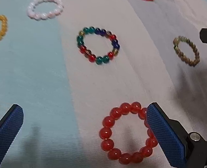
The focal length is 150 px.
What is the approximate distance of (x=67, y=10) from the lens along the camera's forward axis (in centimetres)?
25.0

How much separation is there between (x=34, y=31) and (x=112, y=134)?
191mm

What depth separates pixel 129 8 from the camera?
10.86 inches

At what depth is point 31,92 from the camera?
0.176 m

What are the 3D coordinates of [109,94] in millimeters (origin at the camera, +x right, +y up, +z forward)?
(8, -13, 192)

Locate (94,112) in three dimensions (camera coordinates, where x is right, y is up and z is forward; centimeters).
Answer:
(-1.0, -3.4, 18.0)

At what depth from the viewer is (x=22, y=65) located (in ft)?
0.622

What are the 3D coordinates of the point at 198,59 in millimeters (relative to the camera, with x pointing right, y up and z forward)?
(177, 38, 241)

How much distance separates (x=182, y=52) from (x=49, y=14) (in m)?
0.238

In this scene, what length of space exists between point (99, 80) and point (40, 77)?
0.254 ft

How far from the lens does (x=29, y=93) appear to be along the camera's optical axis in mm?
175

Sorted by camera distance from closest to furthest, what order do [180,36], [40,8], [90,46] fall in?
[90,46] → [40,8] → [180,36]

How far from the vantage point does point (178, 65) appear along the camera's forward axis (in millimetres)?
232

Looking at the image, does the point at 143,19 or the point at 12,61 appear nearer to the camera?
the point at 12,61

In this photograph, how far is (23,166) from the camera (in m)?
0.137

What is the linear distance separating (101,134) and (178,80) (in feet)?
0.466

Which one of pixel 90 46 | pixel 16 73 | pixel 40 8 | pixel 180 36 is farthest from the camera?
pixel 180 36

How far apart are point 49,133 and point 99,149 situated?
0.059 meters

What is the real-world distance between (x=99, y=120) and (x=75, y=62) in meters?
0.084

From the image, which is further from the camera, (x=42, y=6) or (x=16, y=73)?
(x=42, y=6)

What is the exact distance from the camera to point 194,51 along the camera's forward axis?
9.93 inches

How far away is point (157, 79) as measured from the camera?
0.213 meters

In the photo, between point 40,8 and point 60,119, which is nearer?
point 60,119
